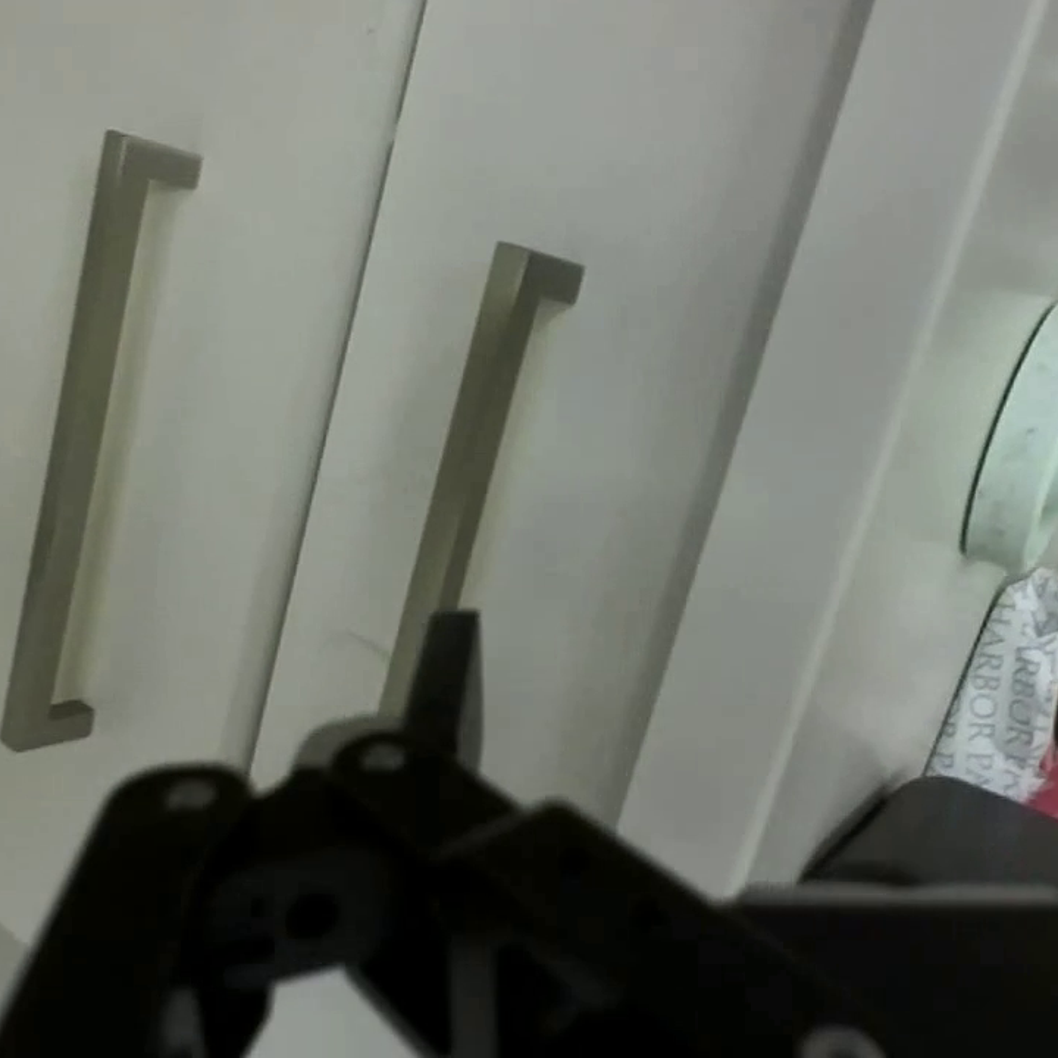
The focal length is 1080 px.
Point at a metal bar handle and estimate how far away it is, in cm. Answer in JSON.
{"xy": [534, 276], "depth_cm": 32.0}
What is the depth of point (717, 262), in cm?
31.5
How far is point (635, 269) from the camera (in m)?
0.334
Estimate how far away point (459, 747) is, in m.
0.127
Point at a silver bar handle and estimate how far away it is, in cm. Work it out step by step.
Pixel: (44, 722)
Endpoints: (39, 747), (154, 143)
Apparent size = √((154 − 39)² + (747 − 143)²) = 615 px
True size ≈ 24.9 cm
Depth = focal length × true size ÷ apparent size = 1080 × 24.9 ÷ 615 = 43.7 cm
